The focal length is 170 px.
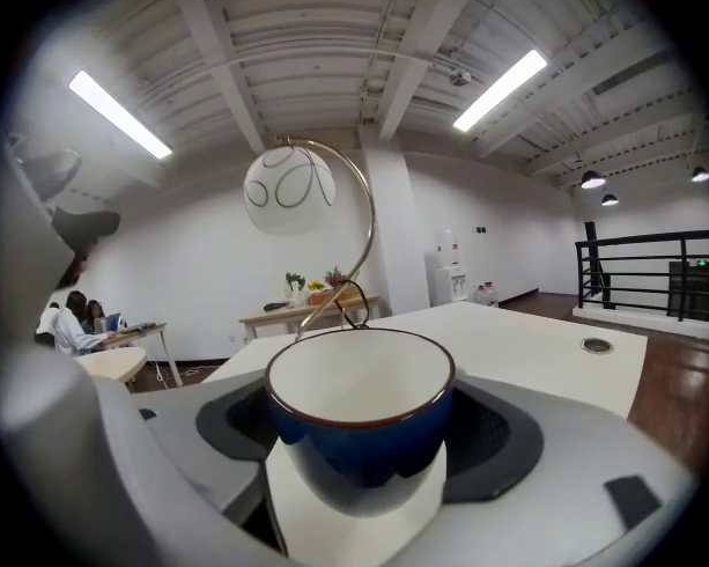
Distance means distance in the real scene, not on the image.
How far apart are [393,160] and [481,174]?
2.046 metres

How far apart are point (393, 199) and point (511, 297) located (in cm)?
320.4

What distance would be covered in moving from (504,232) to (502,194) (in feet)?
2.651

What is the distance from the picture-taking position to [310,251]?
7.234ft

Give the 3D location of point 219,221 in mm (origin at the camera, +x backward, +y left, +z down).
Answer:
(-1960, 1829, -832)

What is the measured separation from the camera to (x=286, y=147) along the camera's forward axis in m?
0.187

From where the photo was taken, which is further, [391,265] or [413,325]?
[391,265]

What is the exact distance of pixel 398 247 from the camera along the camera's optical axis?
2.118 meters

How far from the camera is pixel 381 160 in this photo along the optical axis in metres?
2.039

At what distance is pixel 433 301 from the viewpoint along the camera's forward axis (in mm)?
2546

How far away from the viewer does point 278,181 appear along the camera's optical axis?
0.180 meters

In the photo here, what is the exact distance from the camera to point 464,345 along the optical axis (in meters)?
0.320

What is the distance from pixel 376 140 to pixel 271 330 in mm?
2971

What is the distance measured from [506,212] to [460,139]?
171.4cm

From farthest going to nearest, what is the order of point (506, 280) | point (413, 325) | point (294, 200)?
point (506, 280), point (413, 325), point (294, 200)

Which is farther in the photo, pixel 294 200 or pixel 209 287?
pixel 209 287

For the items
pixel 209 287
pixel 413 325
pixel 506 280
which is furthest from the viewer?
pixel 506 280

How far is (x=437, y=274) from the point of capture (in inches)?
87.29

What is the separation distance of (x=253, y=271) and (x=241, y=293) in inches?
13.48

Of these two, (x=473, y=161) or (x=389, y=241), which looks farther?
(x=473, y=161)

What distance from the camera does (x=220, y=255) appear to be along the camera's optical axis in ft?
6.562

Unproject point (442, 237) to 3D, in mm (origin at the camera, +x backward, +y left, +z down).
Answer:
(-2077, -1140, -597)

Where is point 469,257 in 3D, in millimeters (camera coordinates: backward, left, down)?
(-2632, -1953, -448)
